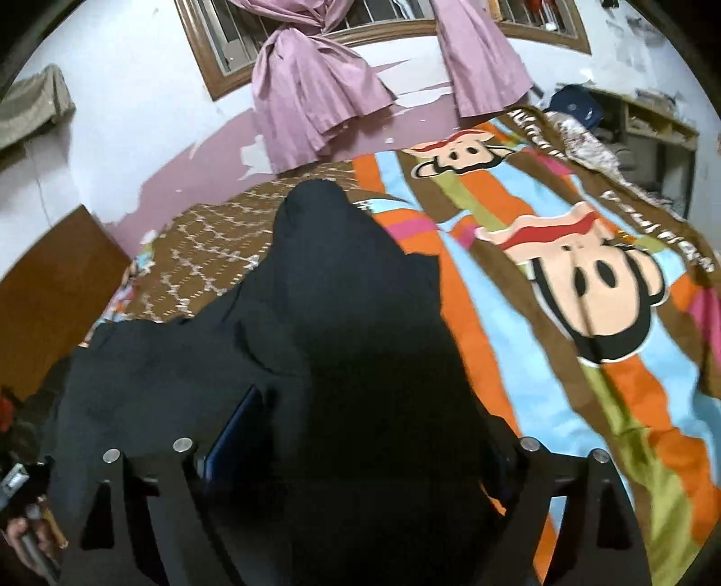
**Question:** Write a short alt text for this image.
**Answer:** Black grippers hold dark fabric in a bedroom.

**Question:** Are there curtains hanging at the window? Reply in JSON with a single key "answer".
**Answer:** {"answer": "yes"}

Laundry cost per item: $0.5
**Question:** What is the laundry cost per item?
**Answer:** $0.5 per item

**Question:** What is the depth value of the surface at [191, 190]? Roughly is fine.
**Answer:** 954 millimetres.

**Question:** Tell me the distance between the camera and the surface at [170, 295]. Roughly is fine.
**Answer:** 476 millimetres.

**Question:** Tell me how far into the scene the bright striped cartoon blanket seen at [563, 292] sits, measured from the camera. Roughly is fine.
**Answer:** 277 millimetres.

**Question:** quick q: the surface at [137, 257] under 400 millimetres from the cam?
**Answer:** No.

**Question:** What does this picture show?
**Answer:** A dark piece of cloth is held up by black grippers over a bed with a colorful cartoon-print cover, in a room with worn white and pink walls.

